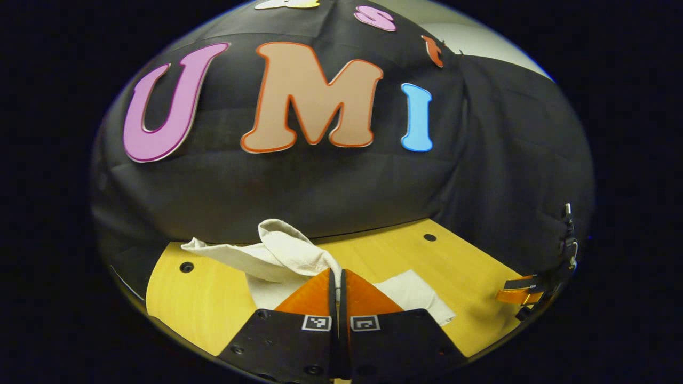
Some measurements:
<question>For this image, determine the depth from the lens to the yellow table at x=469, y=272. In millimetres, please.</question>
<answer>368</answer>
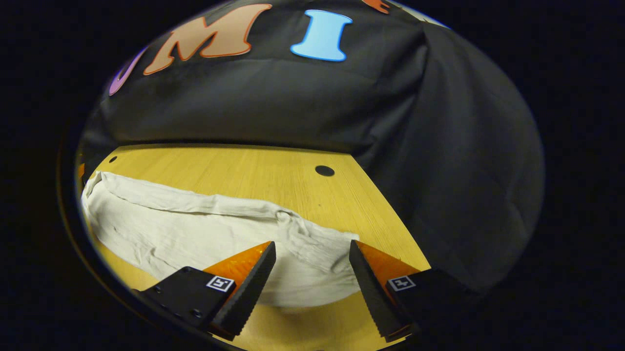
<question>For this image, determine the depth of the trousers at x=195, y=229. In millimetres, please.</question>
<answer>165</answer>
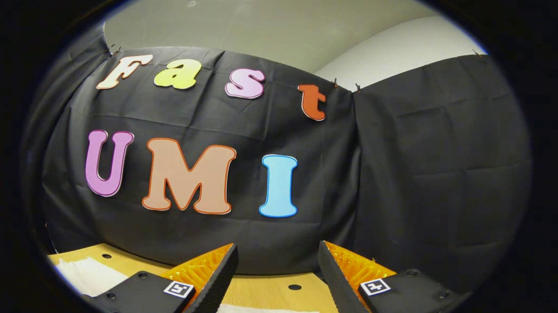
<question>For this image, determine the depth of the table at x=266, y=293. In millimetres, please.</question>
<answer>432</answer>
